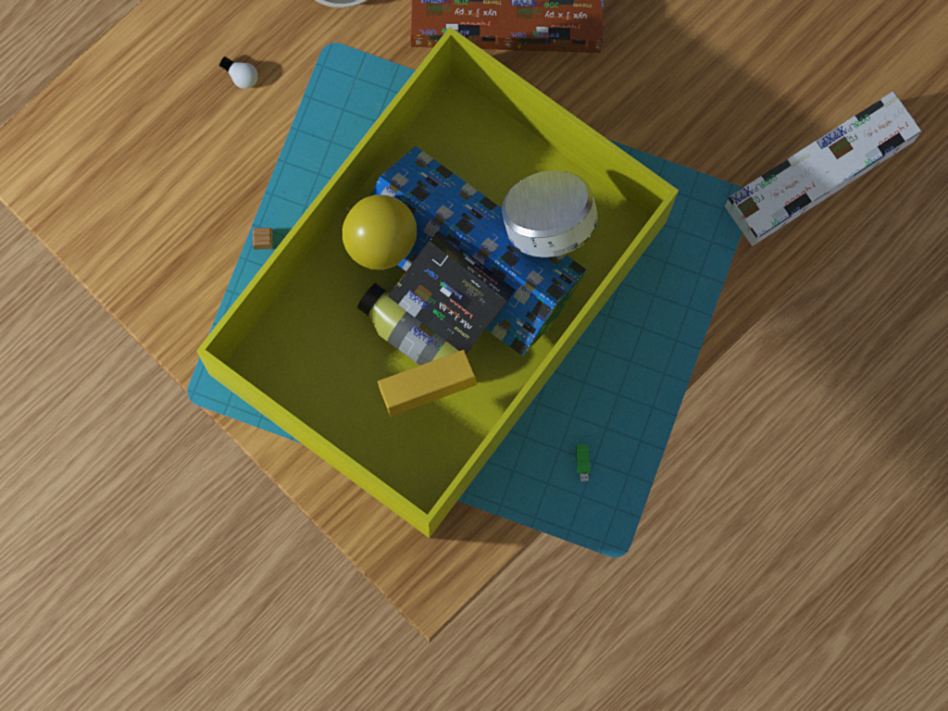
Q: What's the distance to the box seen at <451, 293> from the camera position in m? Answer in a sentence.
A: I'd say 2.12 m.
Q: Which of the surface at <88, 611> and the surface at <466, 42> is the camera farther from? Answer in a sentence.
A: I think the surface at <88, 611>.
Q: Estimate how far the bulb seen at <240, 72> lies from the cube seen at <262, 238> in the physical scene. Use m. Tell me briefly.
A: Around 0.16 m.
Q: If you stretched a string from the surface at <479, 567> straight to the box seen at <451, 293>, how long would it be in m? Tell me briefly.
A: Estimated: 0.26 m.
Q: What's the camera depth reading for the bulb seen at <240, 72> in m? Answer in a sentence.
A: Its depth is about 2.25 m.
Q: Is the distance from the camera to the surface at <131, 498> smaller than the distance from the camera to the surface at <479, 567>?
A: nope
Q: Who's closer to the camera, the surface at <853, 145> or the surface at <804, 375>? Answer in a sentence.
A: It looks like the surface at <853, 145> is nearer.
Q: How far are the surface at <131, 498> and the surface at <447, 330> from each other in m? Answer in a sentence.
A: It's about 0.95 m.
